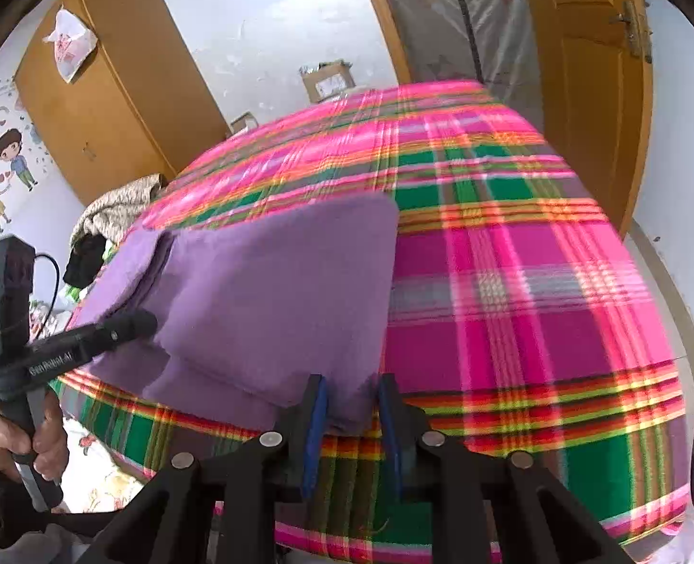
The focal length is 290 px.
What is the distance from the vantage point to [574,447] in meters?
0.081

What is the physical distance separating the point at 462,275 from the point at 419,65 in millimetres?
1674

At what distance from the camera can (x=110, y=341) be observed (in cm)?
15.8

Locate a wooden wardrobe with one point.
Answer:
[113,99]

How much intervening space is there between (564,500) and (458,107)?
480 mm

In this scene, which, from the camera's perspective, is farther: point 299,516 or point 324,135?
point 324,135

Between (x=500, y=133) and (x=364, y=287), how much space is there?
11.06 inches

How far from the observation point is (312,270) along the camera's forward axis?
170 mm

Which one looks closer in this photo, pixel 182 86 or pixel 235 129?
pixel 182 86

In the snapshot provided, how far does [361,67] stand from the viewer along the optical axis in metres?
1.142

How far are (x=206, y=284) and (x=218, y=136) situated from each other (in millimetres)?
1539

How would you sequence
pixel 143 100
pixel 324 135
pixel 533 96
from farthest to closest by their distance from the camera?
pixel 533 96 → pixel 143 100 → pixel 324 135

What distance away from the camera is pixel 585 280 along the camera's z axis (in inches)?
5.17

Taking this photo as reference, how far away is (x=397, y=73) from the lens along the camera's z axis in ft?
3.743

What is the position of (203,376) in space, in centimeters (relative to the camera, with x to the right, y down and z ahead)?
(-9.3, 6.0, 16.6)

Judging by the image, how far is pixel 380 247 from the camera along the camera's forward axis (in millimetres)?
166

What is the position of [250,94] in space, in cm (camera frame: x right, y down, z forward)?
(-52.6, -103.2, 130.0)

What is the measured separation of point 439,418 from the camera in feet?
0.378
